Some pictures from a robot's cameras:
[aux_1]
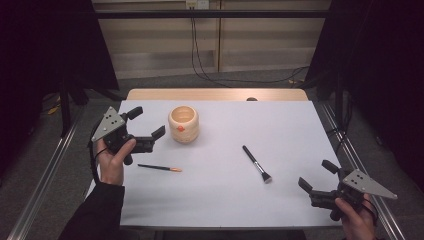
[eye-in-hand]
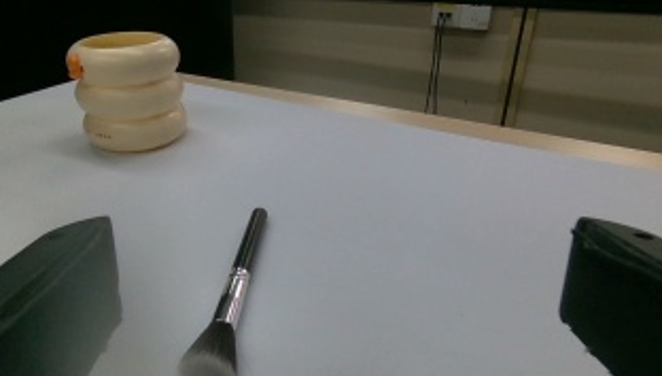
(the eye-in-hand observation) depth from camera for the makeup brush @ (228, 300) I'd say 0.25m.
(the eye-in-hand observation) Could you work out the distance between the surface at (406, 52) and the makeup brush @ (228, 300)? Around 1.44m, point to point.
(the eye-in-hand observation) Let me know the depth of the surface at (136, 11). Close to 1.20m.
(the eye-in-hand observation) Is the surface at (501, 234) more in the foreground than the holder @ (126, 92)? yes
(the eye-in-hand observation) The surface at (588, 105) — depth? Roughly 1.42m from the viewpoint.
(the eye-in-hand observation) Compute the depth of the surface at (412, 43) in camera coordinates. 1.54m.
